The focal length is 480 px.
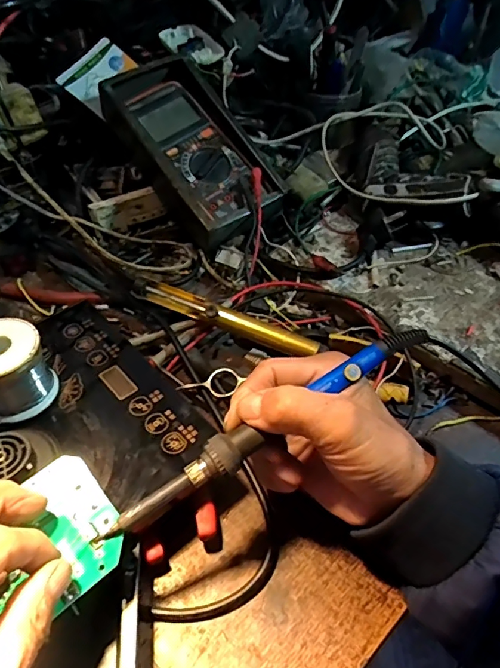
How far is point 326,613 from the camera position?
0.289 metres

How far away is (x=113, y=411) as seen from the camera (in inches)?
13.09

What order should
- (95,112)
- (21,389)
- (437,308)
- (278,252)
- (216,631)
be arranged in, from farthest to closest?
(95,112), (278,252), (437,308), (21,389), (216,631)

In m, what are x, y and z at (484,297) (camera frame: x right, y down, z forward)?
(0.220, -0.034, 0.447)

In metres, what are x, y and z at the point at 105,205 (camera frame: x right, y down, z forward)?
(-0.160, -0.142, 0.529)

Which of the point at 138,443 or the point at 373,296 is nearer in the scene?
the point at 138,443

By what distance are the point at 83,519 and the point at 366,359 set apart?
0.180m

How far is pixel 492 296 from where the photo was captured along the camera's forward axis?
0.449 metres

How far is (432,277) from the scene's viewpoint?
1.541 feet

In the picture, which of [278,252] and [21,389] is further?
[278,252]

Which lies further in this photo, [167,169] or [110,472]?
[167,169]

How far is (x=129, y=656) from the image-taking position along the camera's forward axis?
0.246 m

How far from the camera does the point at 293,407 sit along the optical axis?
9.53 inches

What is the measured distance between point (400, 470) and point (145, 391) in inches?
7.29

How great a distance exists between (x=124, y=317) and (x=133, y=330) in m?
0.022

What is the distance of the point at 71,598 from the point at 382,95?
64.4 cm

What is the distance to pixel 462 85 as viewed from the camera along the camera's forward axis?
0.753 metres

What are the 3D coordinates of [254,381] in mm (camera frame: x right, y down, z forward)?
(3, 28, 281)

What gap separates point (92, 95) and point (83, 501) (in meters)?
0.472

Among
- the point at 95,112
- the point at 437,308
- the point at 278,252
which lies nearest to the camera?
the point at 437,308

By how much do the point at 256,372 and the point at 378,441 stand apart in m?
0.080

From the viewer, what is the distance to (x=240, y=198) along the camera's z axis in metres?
0.502

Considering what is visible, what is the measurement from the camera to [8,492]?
0.760ft
